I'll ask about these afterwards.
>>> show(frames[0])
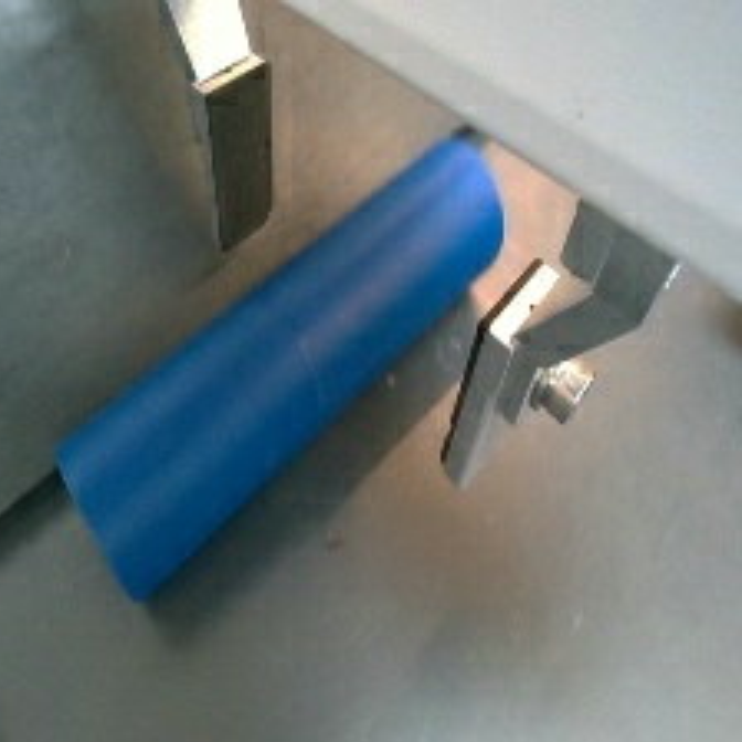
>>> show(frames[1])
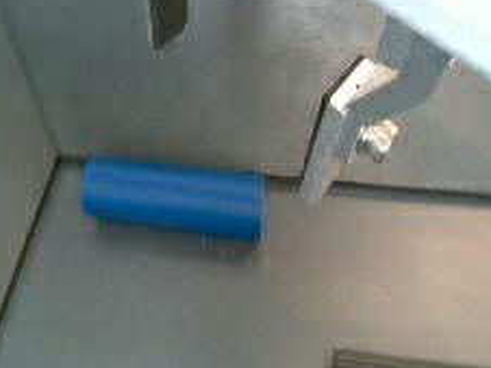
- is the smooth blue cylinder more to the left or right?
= left
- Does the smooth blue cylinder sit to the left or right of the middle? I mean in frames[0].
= left
